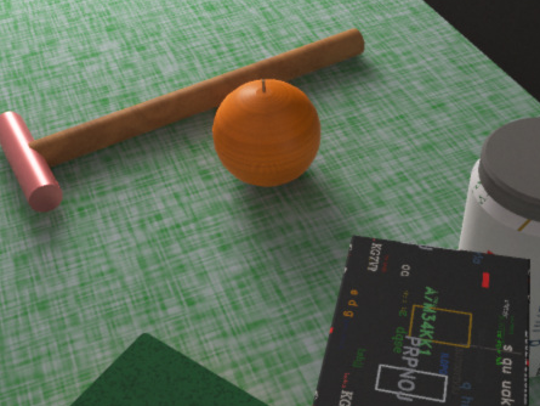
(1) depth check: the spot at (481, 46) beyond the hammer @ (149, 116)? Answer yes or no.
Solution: yes
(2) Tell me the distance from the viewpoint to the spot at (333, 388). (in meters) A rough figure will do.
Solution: 0.22 m.
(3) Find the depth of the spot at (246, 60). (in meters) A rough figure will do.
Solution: 0.76 m.
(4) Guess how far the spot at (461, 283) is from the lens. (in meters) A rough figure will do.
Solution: It's 0.25 m away.
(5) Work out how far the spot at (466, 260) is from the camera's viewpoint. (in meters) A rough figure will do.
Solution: I'd say 0.26 m.
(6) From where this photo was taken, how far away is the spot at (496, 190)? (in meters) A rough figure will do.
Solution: 0.40 m.
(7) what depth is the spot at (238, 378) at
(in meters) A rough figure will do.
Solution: Roughly 0.49 m.
